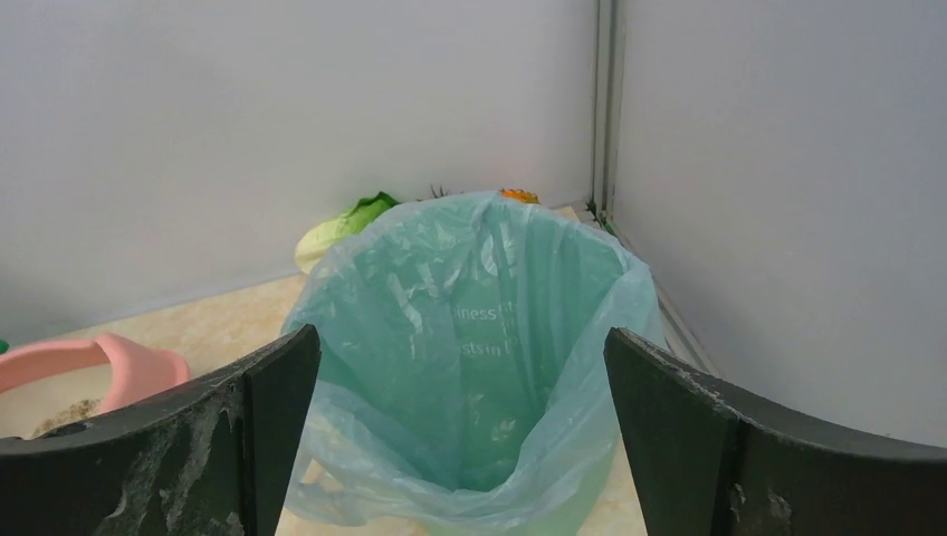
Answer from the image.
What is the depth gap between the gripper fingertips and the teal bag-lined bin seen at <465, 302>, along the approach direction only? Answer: 17.5 cm
